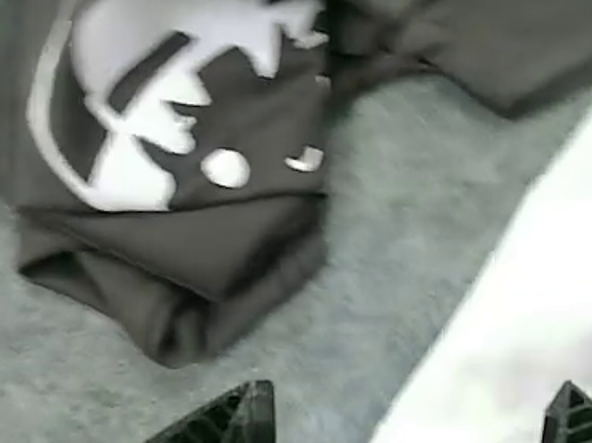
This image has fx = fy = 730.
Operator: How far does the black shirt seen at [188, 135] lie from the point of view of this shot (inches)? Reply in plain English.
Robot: In camera coordinates, the black shirt seen at [188, 135] has a depth of 8 inches.
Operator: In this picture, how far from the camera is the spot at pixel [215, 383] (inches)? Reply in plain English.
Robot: The depth of the spot at pixel [215, 383] is 9 inches.
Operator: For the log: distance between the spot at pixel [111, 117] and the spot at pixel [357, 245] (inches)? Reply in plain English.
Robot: The distance separating the spot at pixel [111, 117] and the spot at pixel [357, 245] is roughly 3 inches.
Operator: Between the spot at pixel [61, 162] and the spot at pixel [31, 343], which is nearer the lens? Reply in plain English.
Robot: Looking at the spot at pixel [31, 343] and the spot at pixel [61, 162], the camera sits closer to the spot at pixel [61, 162].
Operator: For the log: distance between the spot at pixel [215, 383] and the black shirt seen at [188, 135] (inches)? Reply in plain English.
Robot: A string stretched from the spot at pixel [215, 383] to the black shirt seen at [188, 135] would measure 3 inches.
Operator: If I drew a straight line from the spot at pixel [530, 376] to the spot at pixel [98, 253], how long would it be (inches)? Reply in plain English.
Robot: A straight line from the spot at pixel [530, 376] to the spot at pixel [98, 253] would be 5 inches long.
